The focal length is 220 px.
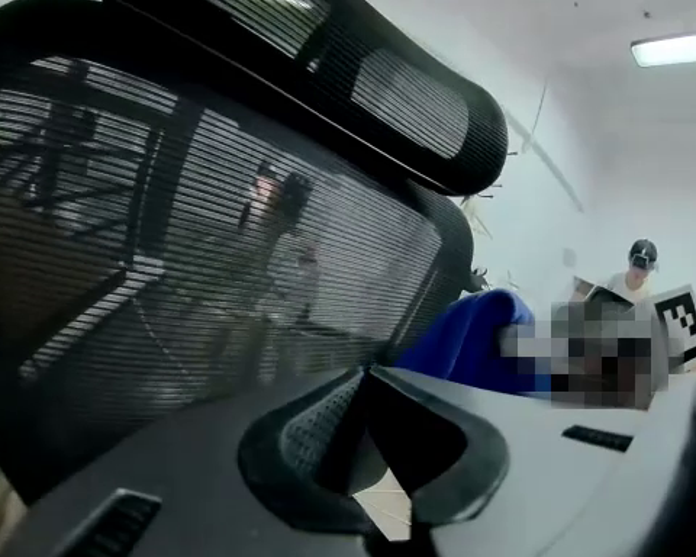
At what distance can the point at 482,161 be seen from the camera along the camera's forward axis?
0.186 metres

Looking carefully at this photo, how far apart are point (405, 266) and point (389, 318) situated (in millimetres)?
64

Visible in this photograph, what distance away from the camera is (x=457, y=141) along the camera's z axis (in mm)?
180

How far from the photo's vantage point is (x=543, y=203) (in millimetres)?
1499

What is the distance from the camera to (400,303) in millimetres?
254

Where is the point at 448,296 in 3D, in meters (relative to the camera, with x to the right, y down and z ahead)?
(0.141, 0.027, 0.288)

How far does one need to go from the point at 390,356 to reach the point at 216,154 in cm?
27.3

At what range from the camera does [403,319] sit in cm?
26.3

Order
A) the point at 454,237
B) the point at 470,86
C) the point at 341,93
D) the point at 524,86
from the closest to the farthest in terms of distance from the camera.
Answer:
the point at 341,93 → the point at 470,86 → the point at 454,237 → the point at 524,86

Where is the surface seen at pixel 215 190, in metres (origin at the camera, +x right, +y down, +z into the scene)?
(-0.089, -0.057, 0.127)

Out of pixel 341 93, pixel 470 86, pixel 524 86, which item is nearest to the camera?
pixel 341 93

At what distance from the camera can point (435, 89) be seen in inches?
6.34

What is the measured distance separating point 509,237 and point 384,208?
1948 mm

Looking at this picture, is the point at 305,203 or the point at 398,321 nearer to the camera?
the point at 305,203

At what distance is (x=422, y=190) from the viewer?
0.221 metres

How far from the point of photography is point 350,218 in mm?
188

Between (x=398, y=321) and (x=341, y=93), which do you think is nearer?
(x=341, y=93)

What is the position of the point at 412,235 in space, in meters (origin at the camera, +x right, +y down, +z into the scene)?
(0.072, -0.048, 0.235)

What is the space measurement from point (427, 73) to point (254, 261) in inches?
9.22

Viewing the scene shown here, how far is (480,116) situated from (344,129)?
0.154 metres

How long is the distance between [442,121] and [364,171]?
0.320 ft

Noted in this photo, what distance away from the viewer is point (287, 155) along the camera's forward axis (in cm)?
14.3

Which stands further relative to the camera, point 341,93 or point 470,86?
point 470,86
